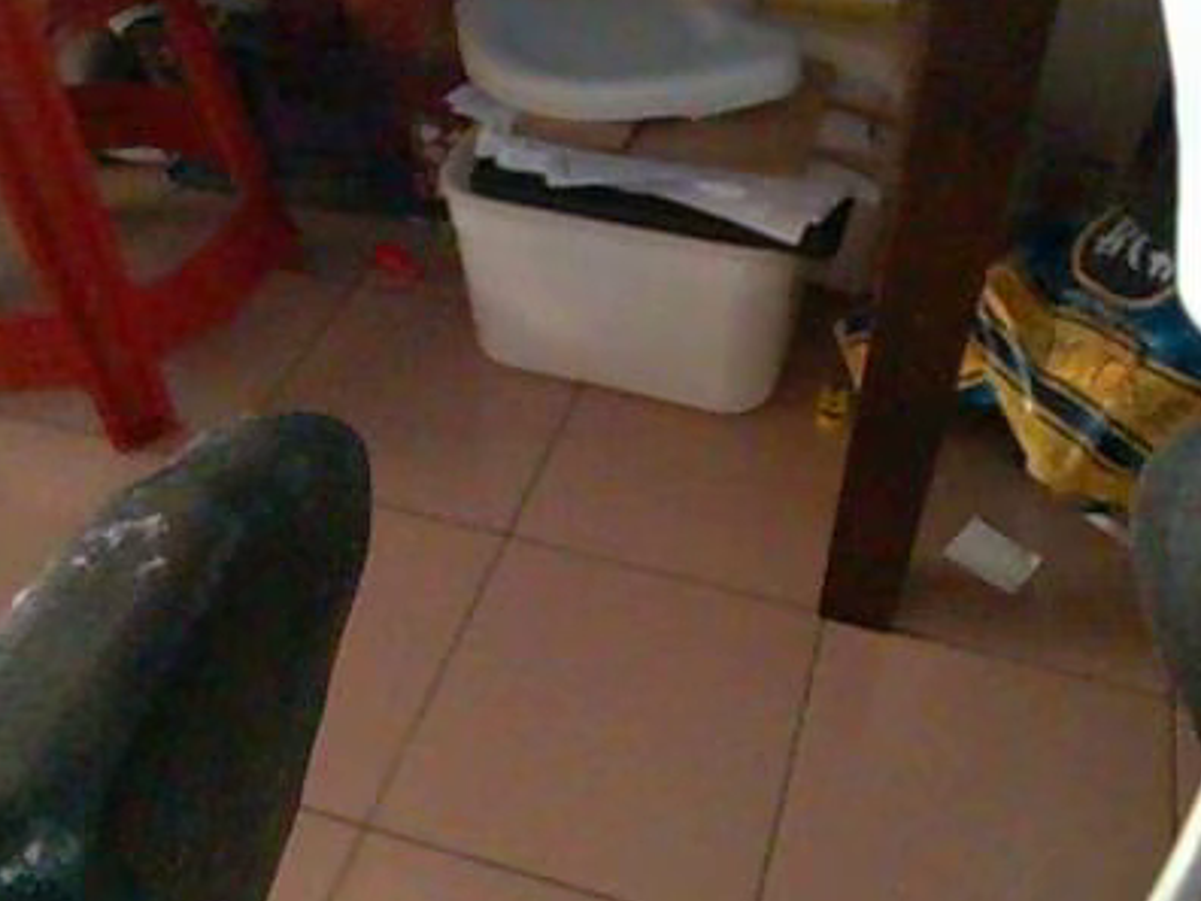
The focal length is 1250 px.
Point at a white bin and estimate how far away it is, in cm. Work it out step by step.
Location: (644, 310)
Edges: (459, 239), (784, 358)
Size in pixels = sqrt((784 - 459)**2 + (358 - 239)**2) = 346 px
True size ~ 30.1 cm
Depth = focal length * true size / size in pixels = 1250 * 30.1 / 346 = 108.7 cm
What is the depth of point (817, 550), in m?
1.030
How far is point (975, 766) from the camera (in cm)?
89.5
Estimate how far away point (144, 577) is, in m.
0.069
